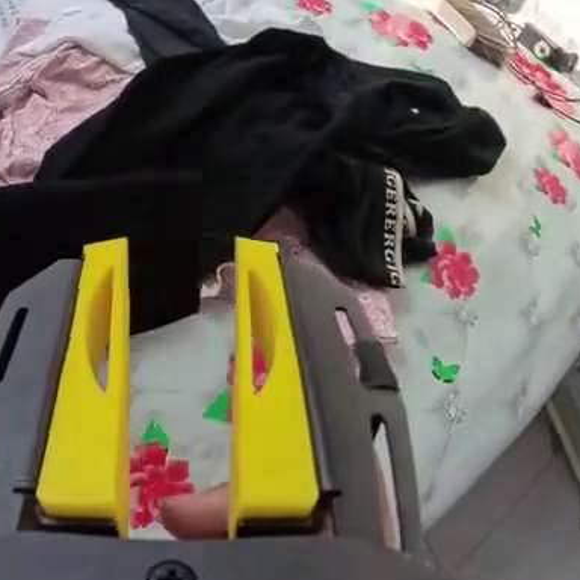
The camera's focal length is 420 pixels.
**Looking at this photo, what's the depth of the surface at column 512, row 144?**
around 82.4 centimeters

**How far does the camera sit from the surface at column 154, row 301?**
around 46.4 centimeters

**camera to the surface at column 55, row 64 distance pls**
around 50.7 centimeters

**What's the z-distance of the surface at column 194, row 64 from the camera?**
around 52.7 centimeters

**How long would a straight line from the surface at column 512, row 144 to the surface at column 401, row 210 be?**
around 44.9 centimeters

